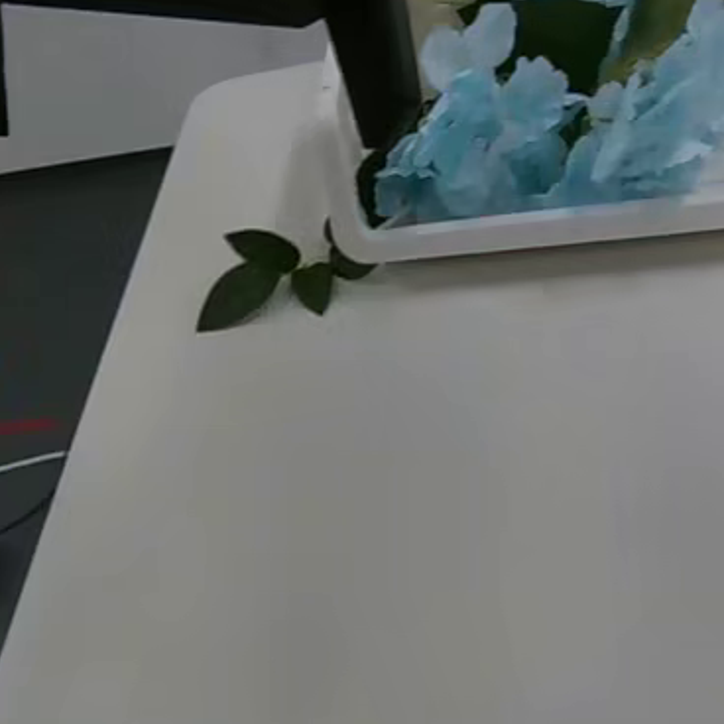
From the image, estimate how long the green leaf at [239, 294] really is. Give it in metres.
0.067 m
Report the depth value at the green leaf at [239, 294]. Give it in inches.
22.5 in
